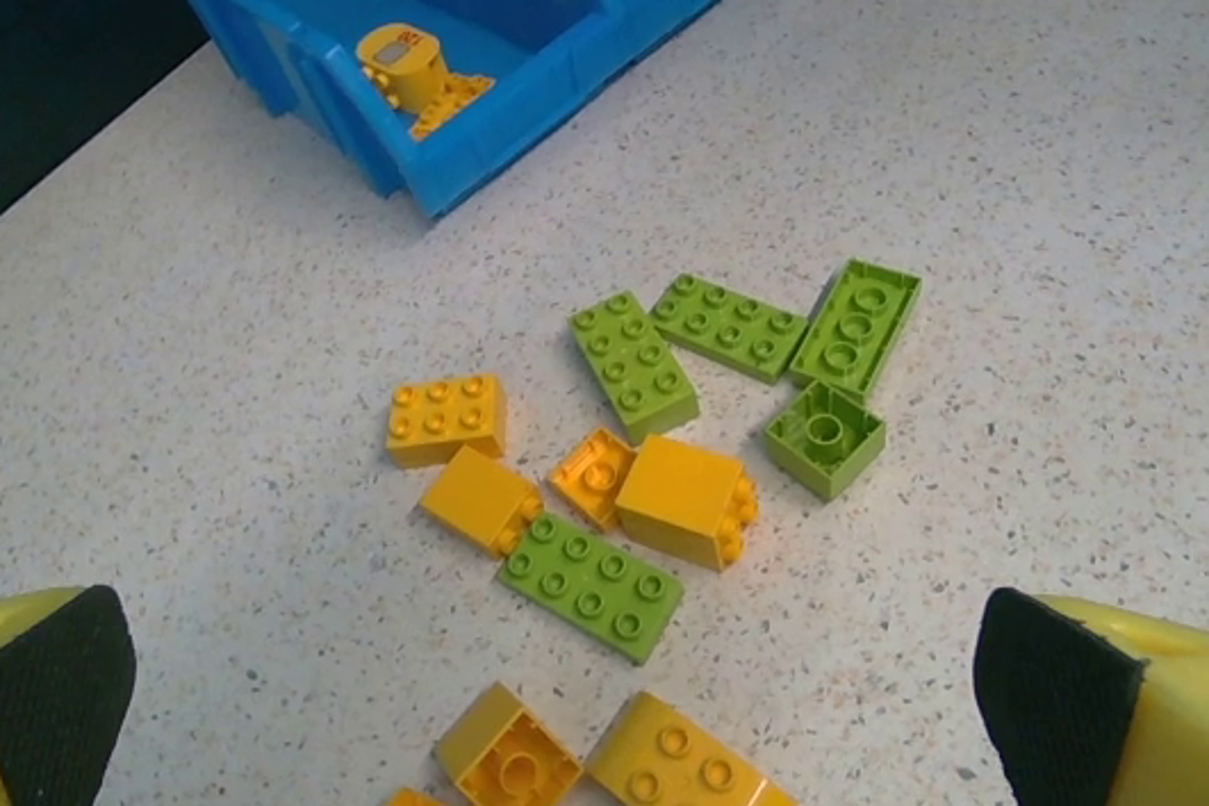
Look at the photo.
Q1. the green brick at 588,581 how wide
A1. around 3.2 centimetres

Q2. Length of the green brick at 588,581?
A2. around 6.3 centimetres

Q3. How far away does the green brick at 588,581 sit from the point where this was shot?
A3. around 32.7 centimetres

